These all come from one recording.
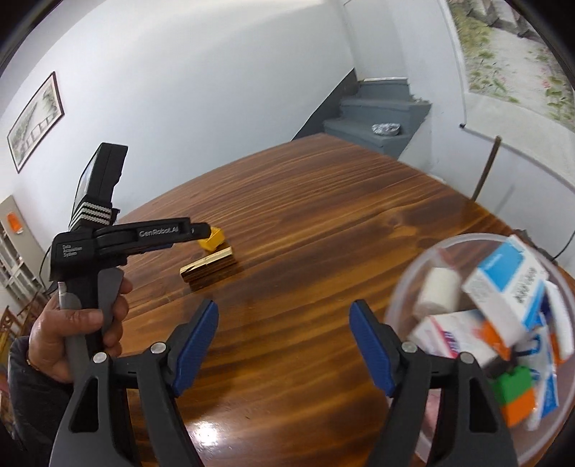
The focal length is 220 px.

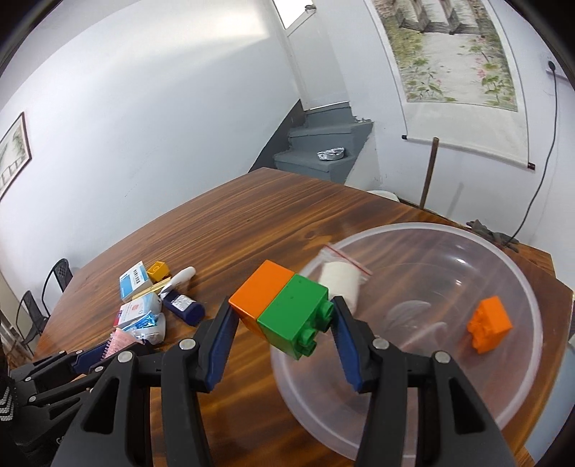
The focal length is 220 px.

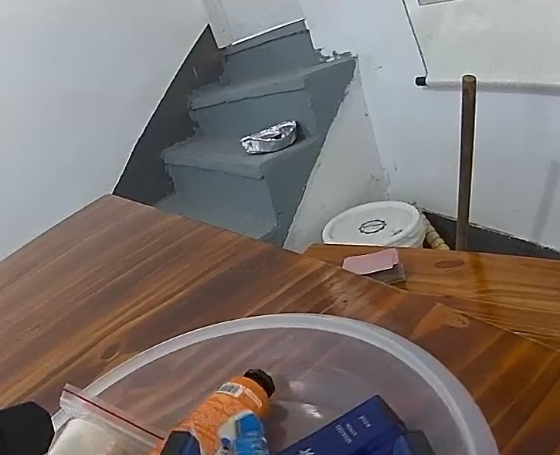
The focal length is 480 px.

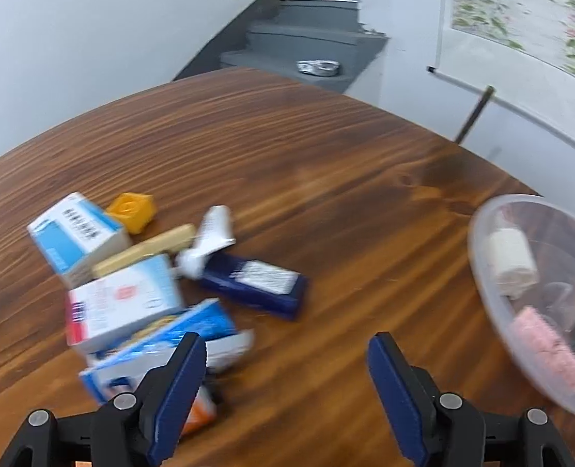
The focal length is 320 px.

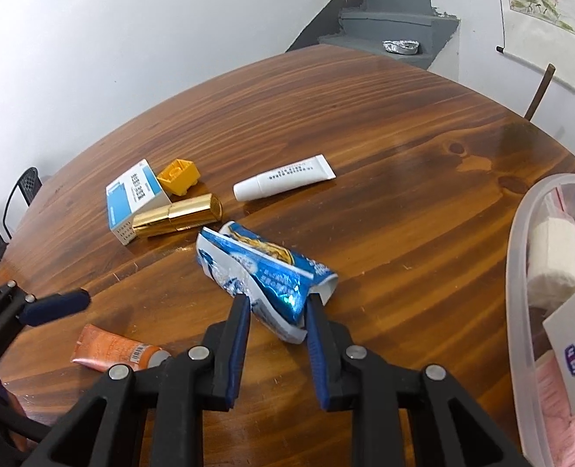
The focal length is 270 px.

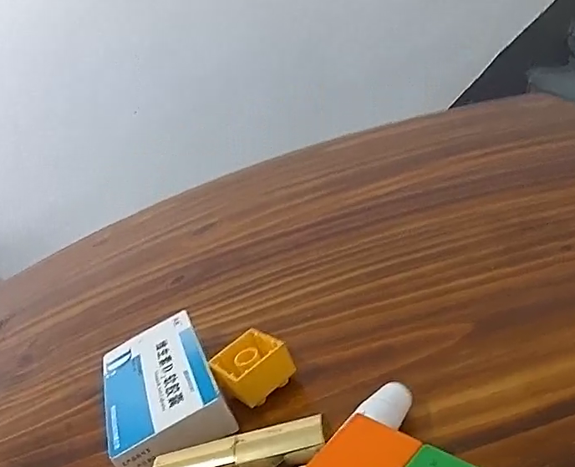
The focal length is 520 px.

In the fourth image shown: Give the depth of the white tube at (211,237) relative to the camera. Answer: 20.0 cm
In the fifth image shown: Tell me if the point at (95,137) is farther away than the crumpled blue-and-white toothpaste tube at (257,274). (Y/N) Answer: Y
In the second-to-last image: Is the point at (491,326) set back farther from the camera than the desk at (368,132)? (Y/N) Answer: N
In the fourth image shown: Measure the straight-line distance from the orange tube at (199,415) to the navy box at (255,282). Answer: 8.4 cm
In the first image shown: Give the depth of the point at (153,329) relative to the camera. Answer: 23.5 cm
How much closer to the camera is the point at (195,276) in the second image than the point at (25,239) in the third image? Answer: 150.9 cm
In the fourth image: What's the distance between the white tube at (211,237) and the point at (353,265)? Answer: 10.2 cm
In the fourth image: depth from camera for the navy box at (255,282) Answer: 18.7 cm
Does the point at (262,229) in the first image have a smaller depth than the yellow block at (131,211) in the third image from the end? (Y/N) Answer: N
